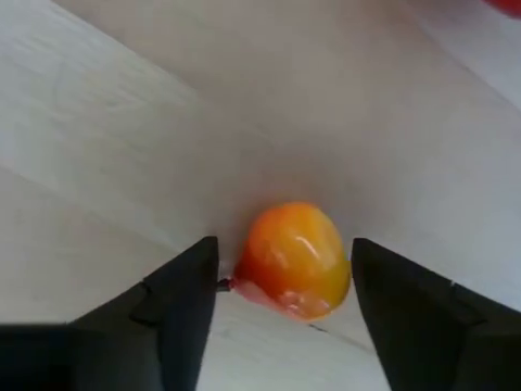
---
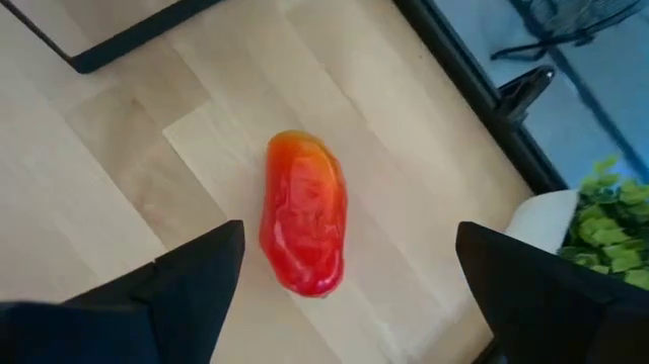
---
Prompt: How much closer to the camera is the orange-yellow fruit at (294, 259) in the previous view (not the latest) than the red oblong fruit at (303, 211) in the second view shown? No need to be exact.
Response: 13 cm.

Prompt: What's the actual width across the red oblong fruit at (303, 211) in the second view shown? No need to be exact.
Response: 6 cm.

